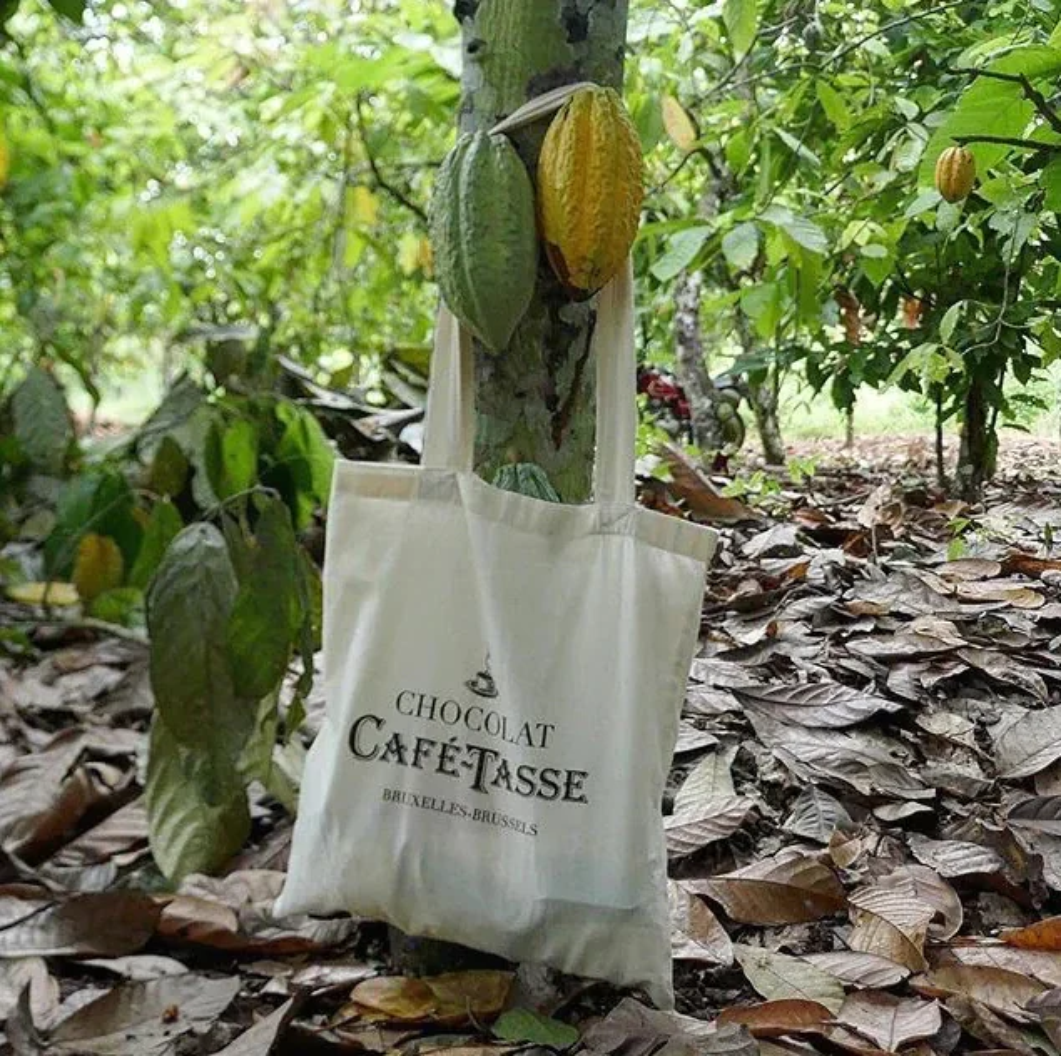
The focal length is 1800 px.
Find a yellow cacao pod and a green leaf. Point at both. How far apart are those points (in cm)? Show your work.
Yellow cacao pod: pixel (590, 189), depth ≈ 154.3 cm
Green leaf: pixel (197, 654), depth ≈ 192.1 cm
Gap in the image plane ≈ 58.9 cm
Depth gap = 192.1 − 154.3 = 37.8 cm
Distance = √(gap in the image plane² + depth gap²) = √(58.9² + 37.8²) = 70.0 cm
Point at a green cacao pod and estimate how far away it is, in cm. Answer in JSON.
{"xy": [485, 236], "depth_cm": 155.2}
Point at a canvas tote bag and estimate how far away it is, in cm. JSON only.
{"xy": [503, 690], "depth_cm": 152.9}
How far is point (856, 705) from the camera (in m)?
2.029
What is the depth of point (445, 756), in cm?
155.1
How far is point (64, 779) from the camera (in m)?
2.296
